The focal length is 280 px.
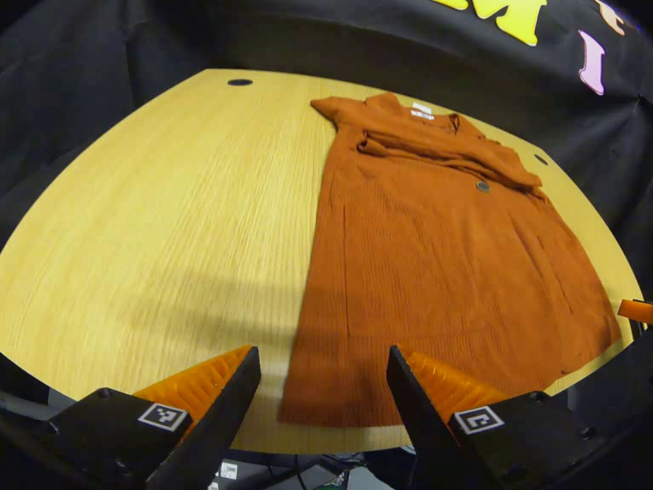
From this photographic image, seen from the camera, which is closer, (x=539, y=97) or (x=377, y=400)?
(x=377, y=400)

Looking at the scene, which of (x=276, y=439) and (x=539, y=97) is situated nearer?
(x=276, y=439)

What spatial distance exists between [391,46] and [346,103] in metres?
0.296

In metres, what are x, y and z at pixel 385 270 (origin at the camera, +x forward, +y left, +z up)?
(0.197, -0.044, -0.022)

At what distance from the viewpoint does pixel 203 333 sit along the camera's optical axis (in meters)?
0.141

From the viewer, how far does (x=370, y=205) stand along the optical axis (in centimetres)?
24.4

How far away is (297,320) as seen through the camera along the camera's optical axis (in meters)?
0.161

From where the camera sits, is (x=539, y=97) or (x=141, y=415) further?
(x=539, y=97)

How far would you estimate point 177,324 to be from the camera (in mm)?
140

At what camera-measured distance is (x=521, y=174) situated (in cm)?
35.5

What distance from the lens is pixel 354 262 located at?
0.197 m

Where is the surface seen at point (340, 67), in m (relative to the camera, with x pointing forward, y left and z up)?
(0.523, -0.031, 0.481)

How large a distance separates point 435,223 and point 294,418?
218mm

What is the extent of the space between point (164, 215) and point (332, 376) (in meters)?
0.183

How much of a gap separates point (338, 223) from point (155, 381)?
185 millimetres

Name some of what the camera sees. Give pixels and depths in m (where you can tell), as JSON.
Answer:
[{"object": "small white label", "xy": [420, 108]}, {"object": "light wooden table", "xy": [164, 219], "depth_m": 0.190}, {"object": "rust-orange knit garment", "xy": [444, 270], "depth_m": 0.207}, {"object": "dark button", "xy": [481, 185], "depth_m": 0.321}]

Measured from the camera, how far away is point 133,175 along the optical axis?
0.216 meters

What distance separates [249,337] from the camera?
14.7 centimetres
